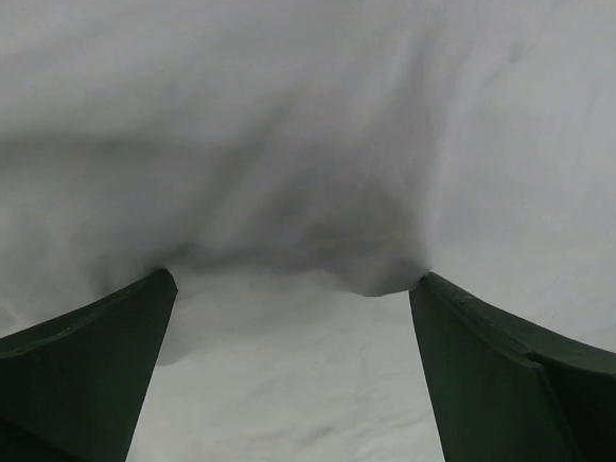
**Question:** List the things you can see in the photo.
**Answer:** Pale fabric, two dark gripper fingers

**Question:** Which is closer to where the photo was taken from, the spot at x=498, y=347 or the spot at x=260, y=107?
**Answer:** the spot at x=498, y=347

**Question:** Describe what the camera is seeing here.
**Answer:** Pale, greyish-white fabric with soft folds fills most of the view. Two dark gripper fingers reach in from the lower left and lower right corners. The picture is dim and a little blurry.

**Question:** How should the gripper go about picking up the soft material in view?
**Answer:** Close gently on a raised fold and lift slowly so the material doesn't slip or snag.

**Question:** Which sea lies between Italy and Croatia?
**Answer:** The Adriatic Sea

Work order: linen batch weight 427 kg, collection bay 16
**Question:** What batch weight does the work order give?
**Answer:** The work order gives a batch weight of 427 kg.

